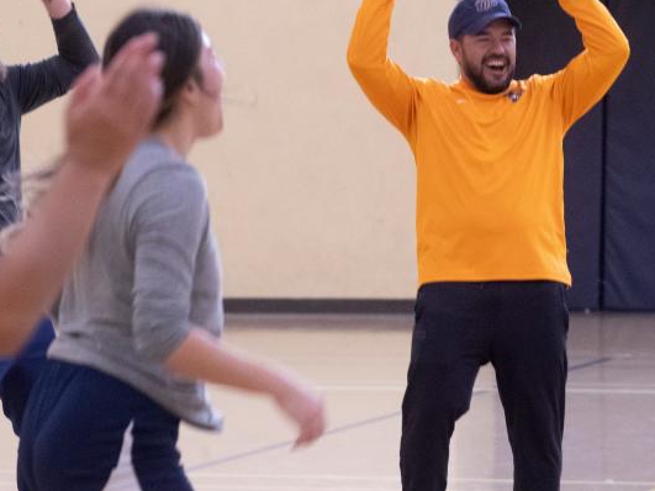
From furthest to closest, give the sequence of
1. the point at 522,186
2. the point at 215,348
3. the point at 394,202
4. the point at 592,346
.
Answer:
the point at 394,202 → the point at 592,346 → the point at 522,186 → the point at 215,348

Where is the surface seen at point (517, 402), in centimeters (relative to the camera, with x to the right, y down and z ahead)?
(59, 49, 1119)

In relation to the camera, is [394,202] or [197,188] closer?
[197,188]

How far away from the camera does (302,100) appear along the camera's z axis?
3439cm

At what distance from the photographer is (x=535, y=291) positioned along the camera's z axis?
1114cm

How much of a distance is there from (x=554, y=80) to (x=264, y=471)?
5.35 meters

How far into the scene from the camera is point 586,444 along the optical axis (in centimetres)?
1811

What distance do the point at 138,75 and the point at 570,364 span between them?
22.2 m

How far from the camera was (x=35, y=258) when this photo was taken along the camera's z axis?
3771mm

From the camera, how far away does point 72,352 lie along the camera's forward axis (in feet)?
20.8

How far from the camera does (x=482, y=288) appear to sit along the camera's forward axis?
11135 mm

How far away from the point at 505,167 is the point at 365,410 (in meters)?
9.81

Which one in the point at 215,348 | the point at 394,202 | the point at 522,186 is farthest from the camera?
the point at 394,202

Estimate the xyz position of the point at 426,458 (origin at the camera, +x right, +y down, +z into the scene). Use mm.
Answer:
(311, 670, 11267)

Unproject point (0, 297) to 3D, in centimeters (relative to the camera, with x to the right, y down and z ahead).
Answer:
(-34, 5, 372)

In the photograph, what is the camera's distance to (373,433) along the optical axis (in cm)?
1906

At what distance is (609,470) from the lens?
1643 centimetres

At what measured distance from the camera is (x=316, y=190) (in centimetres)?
3454

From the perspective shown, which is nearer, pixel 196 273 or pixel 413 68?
pixel 196 273

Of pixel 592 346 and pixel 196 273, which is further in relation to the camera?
pixel 592 346

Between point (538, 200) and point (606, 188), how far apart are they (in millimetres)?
24835

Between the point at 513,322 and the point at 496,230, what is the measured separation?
0.30m

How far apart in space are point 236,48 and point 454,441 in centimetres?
1607
